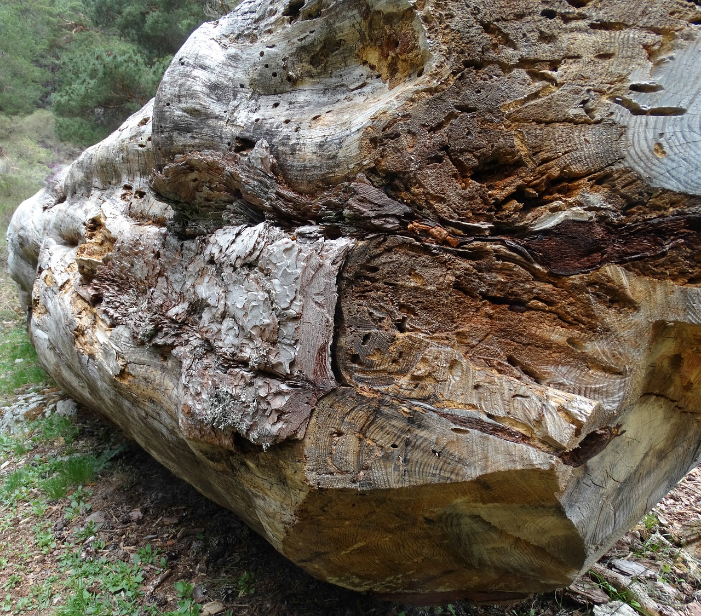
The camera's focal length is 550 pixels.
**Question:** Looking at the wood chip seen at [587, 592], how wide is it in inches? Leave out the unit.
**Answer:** 1.8

